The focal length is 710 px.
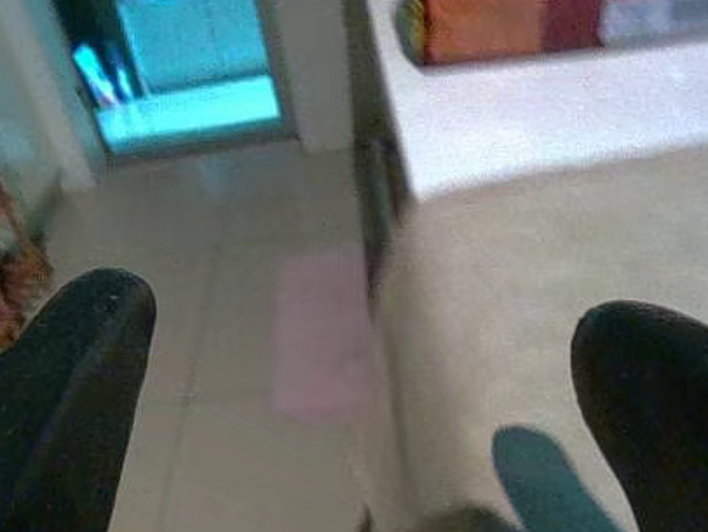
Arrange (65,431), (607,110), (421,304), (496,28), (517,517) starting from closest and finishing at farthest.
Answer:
(65,431) → (517,517) → (421,304) → (607,110) → (496,28)

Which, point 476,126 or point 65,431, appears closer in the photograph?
point 65,431

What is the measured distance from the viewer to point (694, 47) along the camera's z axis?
0.376m

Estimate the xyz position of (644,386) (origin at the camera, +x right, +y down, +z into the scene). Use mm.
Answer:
(35, 15, 87)

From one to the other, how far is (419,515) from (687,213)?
14.0 cm

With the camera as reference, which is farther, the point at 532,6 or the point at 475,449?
the point at 532,6

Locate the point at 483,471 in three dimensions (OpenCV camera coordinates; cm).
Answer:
(3.1, 5.0, 17.3)

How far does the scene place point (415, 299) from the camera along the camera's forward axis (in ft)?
0.801

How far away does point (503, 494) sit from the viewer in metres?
0.166

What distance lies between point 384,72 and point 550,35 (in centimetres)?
9.2

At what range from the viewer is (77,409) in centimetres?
7.0

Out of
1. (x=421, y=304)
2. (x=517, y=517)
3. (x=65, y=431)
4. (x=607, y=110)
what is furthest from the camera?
(x=607, y=110)

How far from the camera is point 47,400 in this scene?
0.219 feet

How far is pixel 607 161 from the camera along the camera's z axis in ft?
0.933

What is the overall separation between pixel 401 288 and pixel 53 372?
198mm

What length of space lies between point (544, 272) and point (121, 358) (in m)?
0.171

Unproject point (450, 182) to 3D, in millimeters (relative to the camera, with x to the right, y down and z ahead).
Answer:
(40, -35, 296)

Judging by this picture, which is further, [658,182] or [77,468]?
[658,182]

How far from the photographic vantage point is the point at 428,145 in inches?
12.90

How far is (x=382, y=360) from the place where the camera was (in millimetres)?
268

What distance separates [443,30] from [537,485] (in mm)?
282

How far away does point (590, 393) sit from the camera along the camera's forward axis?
0.101 m

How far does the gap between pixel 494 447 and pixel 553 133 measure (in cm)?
18.2
